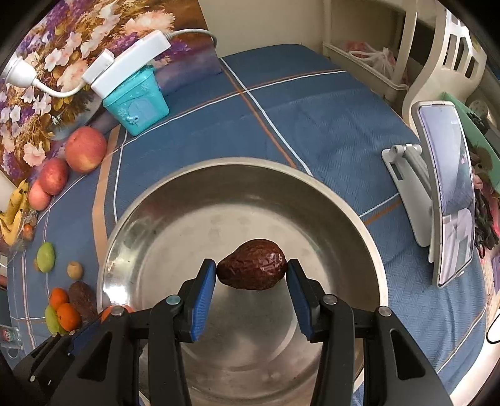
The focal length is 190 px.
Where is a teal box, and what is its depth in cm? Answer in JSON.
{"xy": [137, 103], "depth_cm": 19.6}
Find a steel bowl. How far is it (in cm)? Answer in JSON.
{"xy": [252, 355], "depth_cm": 12.3}
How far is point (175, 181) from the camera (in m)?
0.153
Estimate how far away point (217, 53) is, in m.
0.288
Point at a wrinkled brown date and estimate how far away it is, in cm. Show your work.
Position in the image: (257, 264)
Edges: (237, 248), (268, 288)
Apparent size = sqrt((268 - 237)^2 + (288 - 248)^2) = 51 px
Physical size ≈ 3.1 cm
Depth = focal length * physical size / apparent size = 190 * 3.1 / 51 = 11.5 cm
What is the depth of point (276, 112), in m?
0.205
